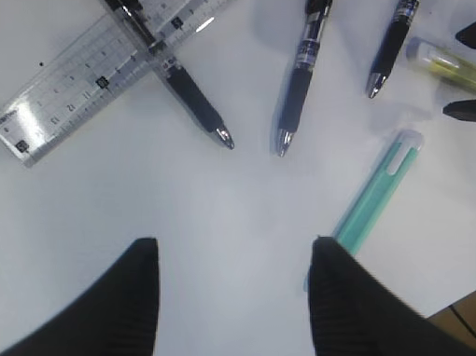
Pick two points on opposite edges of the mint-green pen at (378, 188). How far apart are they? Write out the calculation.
Physical size ≈ 1.7 cm
Edges: (368, 182), (390, 196)
Apparent size = √((390 − 368)² + (196 − 182)²) = 26 px
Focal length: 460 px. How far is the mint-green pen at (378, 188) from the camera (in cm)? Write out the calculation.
Distance = focal length × physical size ÷ apparent size = 460 × 1.7 ÷ 26 = 30.1 cm
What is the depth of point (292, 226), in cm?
28.6
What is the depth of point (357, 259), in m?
0.307
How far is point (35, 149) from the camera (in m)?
0.229
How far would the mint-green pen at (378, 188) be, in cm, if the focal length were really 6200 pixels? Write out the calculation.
Distance = focal length × physical size ÷ apparent size = 6200 × 1.7 ÷ 26 = 405.4 cm
